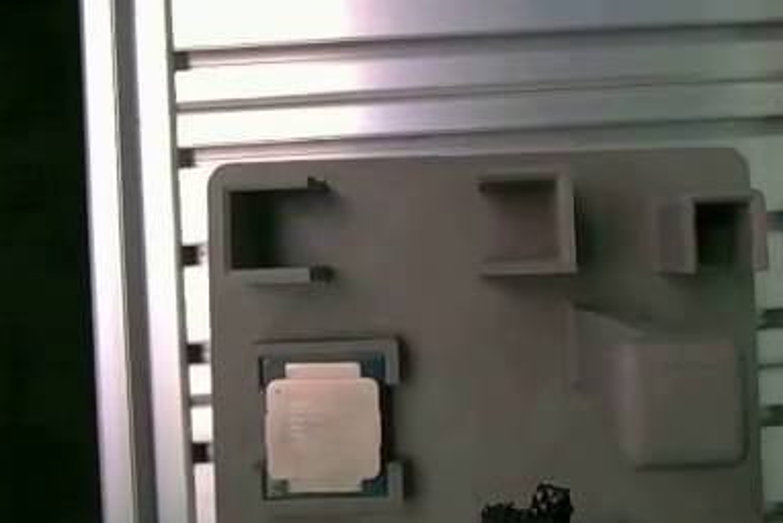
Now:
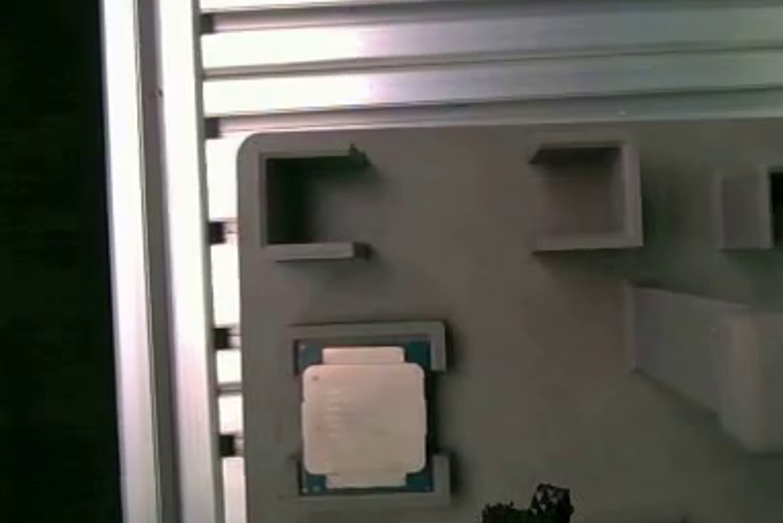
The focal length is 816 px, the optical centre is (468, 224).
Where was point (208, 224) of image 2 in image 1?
[181, 247]
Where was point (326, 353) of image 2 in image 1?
[289, 368]
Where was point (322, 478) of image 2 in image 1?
[285, 484]
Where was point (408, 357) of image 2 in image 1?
[364, 372]
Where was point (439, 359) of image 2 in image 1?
[393, 374]
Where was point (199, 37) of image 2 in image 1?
[173, 74]
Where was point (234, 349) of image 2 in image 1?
[205, 364]
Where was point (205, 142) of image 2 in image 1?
[179, 171]
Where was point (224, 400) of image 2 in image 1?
[196, 411]
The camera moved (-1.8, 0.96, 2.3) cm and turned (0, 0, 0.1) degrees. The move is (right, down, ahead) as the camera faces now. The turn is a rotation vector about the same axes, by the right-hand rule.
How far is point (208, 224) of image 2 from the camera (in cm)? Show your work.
In image 1: (181, 247)
Lens distortion: small
Corrected for the turn = (181, 247) rotated by (0, 0, -0.1) degrees = (181, 248)
Disparity in x = 181 - 208 = -27 px
Pixels from centre = 181 - 468 = -287 px
Depth = (focal length · move right - pixels from centre · move ahead) / disparity = (816 · (-1.8) - (-287) · 2.3) / (-27) = (-1468.8 - (-660.1)) / (-27) = -808.7 / (-27) = 30.0 cm
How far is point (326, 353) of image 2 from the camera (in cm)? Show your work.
In image 1: (289, 368)
Lens distortion: small
Corrected for the turn = (289, 368) rotated by (0, 0, -0.1) degrees = (289, 368)
Disparity in x = 289 - 326 = -37 px
Pixels from centre = 289 - 468 = -179 px
Depth = (focal length · move right - pixels from centre · move ahead) / disparity = (816 · (-1.8) - (-179) · 2.3) / (-37) = (-1468.8 - (-411.7)) / (-37) = -1057.1 / (-37) = 28.6 cm
